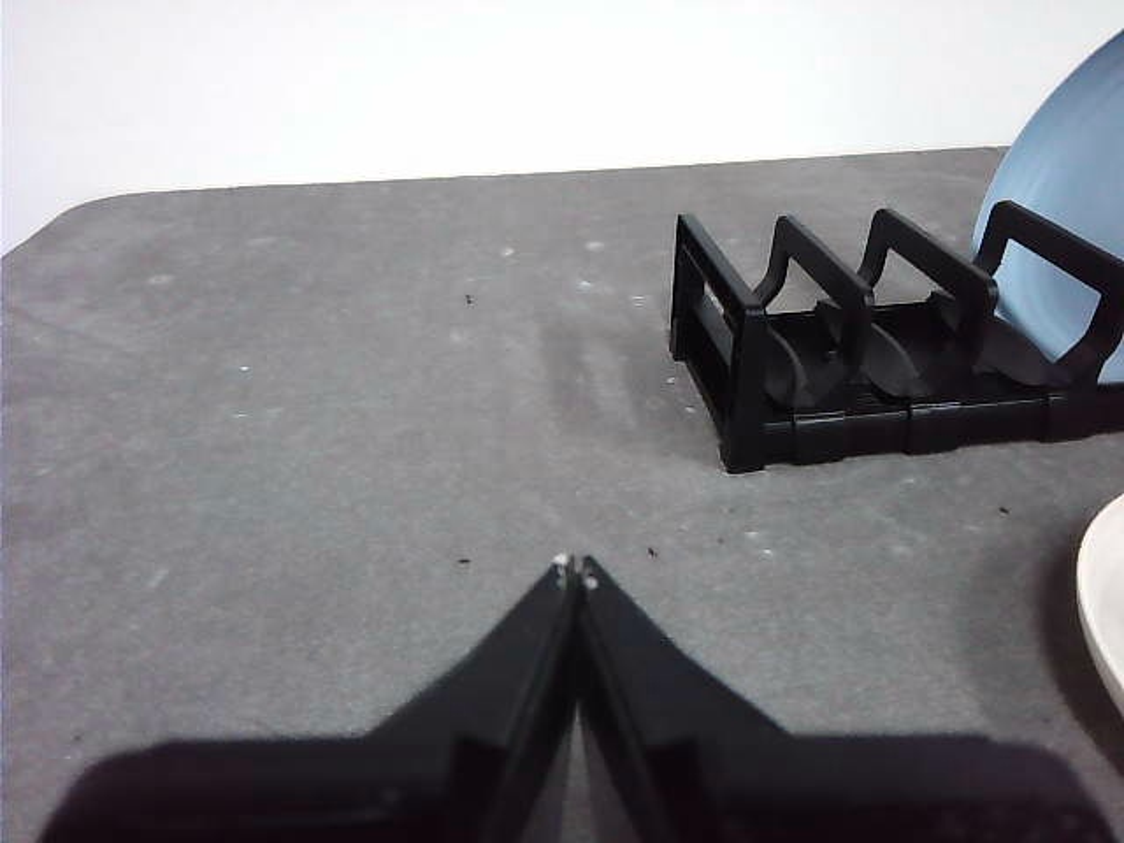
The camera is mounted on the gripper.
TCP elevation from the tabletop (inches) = 4.6
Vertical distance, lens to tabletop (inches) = 8.3
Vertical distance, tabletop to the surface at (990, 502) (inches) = 0.0
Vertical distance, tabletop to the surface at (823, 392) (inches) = 0.9
